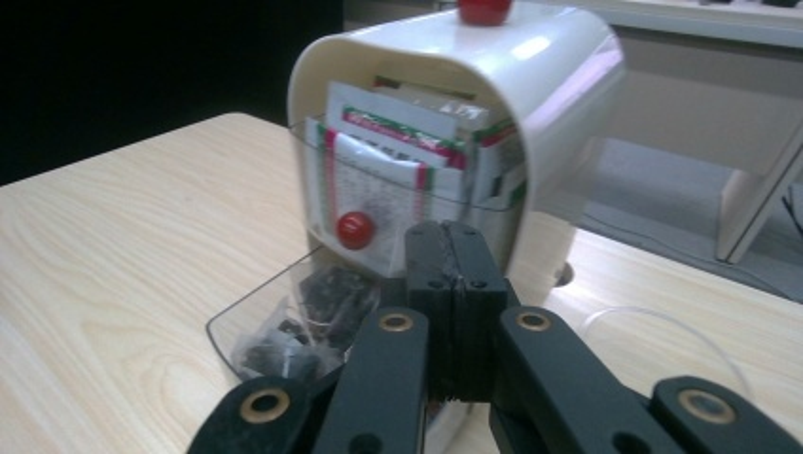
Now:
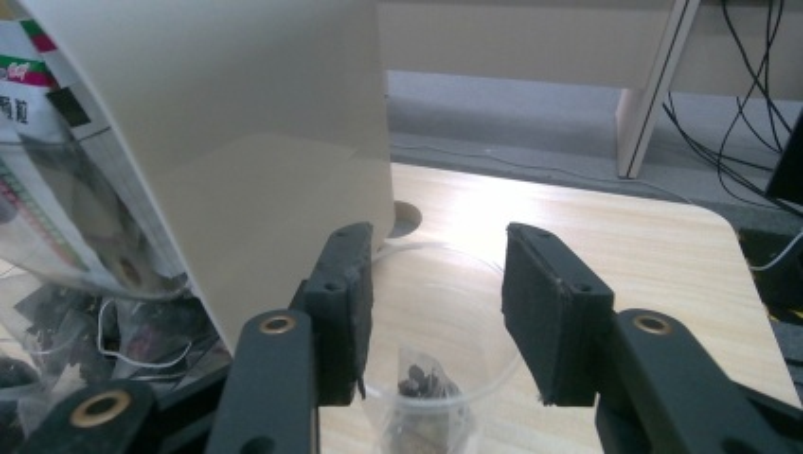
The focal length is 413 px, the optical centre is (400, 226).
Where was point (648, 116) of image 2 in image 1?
[764, 204]
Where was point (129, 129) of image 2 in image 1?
[532, 208]
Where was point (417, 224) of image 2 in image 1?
[570, 280]
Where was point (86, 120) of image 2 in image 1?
[495, 195]
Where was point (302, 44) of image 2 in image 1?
[587, 142]
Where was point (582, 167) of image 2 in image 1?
[676, 240]
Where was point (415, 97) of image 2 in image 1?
hidden
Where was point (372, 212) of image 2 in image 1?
[555, 266]
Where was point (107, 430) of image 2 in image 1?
on the gripper
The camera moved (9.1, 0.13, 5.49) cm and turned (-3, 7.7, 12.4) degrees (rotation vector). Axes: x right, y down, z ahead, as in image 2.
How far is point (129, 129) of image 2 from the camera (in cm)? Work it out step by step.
In image 1: (532, 208)
Lens distortion: small
Without the rotation = (532, 208) rotated by (3, -7.7, -12.4) degrees = (465, 166)
Shift in x = 465 − 129 = 336 px
Pixels from centre = 465 − 400 = 65 px
Depth = (focal length × move right − pixels from centre × move ahead) / shift = (413 × 9.1 − 65 × 5.49) / 336 = (3758.3 − 356.85) / 336 = 3401.45 / 336 = 10.1 cm
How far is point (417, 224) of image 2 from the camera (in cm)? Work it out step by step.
In image 1: (570, 280)
Lens distortion: small
Without the rotation = (570, 280) rotated by (3, -7.7, -12.4) degrees = (513, 226)
Shift in x = 513 − 417 = 96 px
Pixels from centre = 513 − 400 = 113 px
Depth = (focal length × move right − pixels from centre × move ahead) / shift = (413 × 9.1 − 113 × 5.49) / 96 = (3758.3 − 620.37) / 96 = 3137.93 / 96 = 32.7 cm
